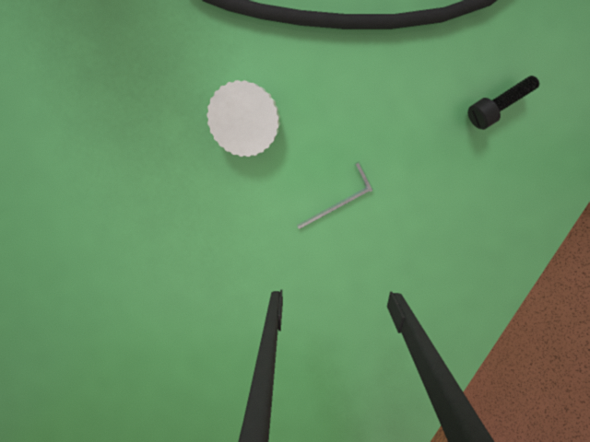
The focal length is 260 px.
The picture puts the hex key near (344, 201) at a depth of 16.8 cm.
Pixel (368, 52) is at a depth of 13.7 cm.
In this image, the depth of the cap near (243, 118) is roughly 13.9 cm.
